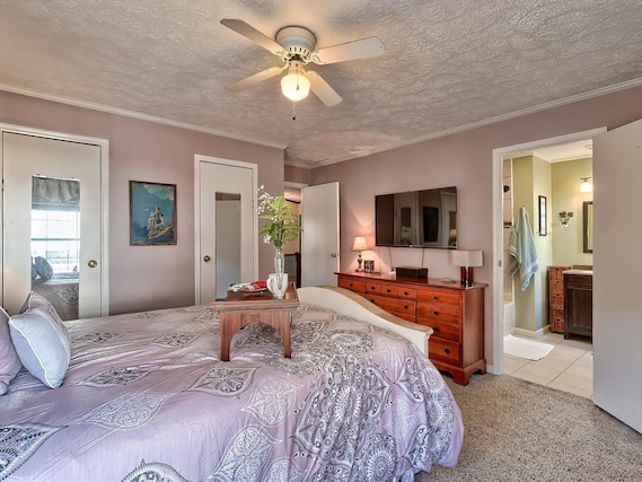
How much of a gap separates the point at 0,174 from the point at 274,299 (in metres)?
2.70

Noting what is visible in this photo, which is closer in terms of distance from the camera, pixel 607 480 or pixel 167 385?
pixel 167 385

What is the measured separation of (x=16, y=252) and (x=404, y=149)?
13.1ft

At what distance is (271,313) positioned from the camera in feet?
5.06

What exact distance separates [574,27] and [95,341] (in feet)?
10.2

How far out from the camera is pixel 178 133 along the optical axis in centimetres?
349

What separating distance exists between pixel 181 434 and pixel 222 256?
287 centimetres

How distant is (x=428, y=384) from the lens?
1.70 m

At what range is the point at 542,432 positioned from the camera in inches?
89.7

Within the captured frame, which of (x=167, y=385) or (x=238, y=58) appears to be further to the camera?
(x=238, y=58)

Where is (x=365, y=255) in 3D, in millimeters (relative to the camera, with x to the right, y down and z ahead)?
(610, 202, 4589)

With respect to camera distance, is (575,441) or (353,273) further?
(353,273)

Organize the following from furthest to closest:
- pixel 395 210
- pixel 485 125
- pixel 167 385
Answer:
pixel 395 210 → pixel 485 125 → pixel 167 385

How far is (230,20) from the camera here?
1448 millimetres

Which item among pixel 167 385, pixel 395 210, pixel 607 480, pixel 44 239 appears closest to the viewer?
pixel 167 385

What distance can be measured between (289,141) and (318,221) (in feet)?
4.91

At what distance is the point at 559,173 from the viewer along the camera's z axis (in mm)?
4948

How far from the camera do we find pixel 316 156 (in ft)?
15.6

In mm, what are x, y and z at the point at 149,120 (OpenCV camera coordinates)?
(-1713, -1207, 3293)

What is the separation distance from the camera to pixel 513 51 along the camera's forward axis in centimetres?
210

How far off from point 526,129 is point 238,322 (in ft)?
10.3

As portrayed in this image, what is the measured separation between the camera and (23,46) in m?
2.07

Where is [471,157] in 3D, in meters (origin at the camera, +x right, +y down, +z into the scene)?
(1.58, -0.88, 3.50)
